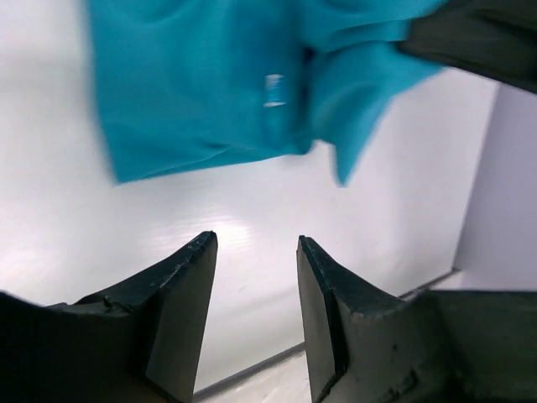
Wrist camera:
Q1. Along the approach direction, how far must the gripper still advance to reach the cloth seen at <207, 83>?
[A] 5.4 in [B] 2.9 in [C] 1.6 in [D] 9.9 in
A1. [A]

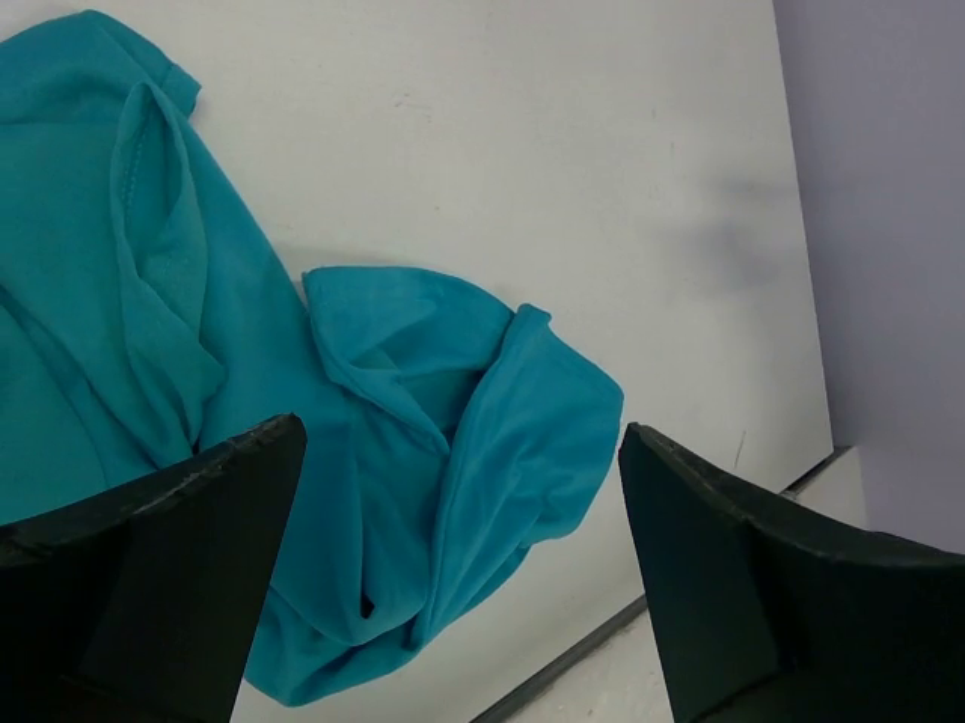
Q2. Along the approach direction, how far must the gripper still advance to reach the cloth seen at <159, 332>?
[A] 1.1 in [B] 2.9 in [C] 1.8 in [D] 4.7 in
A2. [B]

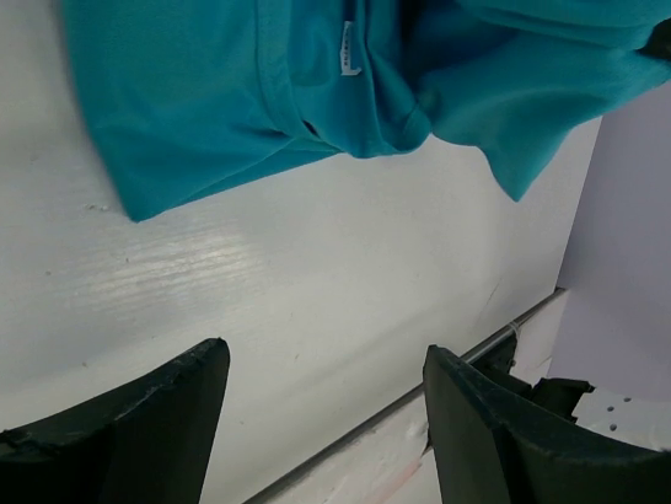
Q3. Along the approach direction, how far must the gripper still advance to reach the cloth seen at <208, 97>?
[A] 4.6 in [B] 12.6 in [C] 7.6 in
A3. [A]

